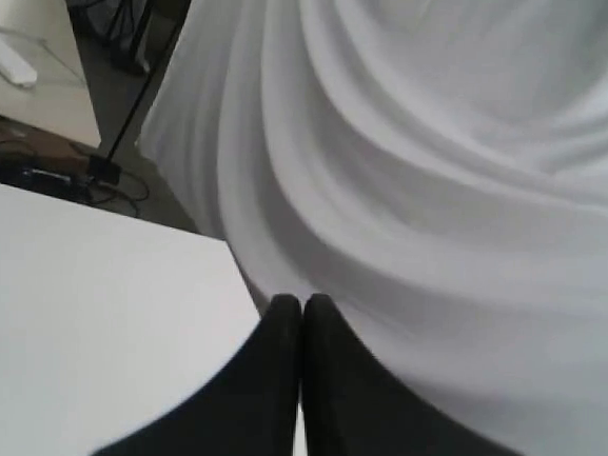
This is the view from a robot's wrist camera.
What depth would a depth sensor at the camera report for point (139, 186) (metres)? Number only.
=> 3.0
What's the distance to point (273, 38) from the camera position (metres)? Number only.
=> 1.6
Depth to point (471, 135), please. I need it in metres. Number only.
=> 1.3
